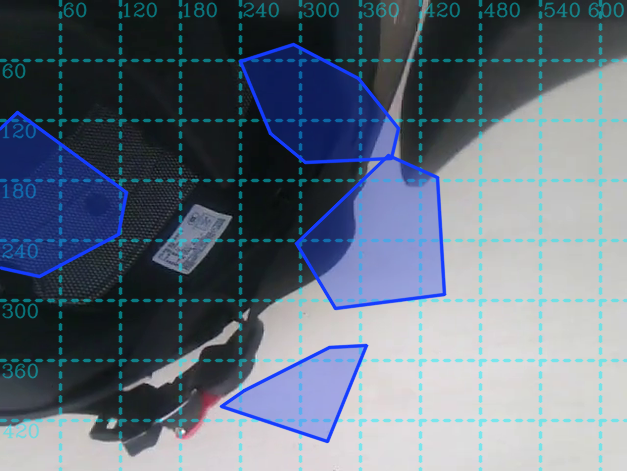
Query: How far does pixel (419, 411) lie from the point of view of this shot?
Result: 314 millimetres
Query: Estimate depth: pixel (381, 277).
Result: 318 millimetres
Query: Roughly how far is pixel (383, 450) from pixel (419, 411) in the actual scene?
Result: 34 millimetres
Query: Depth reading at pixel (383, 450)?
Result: 312 millimetres
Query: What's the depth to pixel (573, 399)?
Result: 317 millimetres
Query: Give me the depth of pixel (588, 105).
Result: 328 millimetres
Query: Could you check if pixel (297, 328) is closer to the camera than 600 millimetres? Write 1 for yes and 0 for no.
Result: 1
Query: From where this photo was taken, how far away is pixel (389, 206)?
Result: 320 millimetres
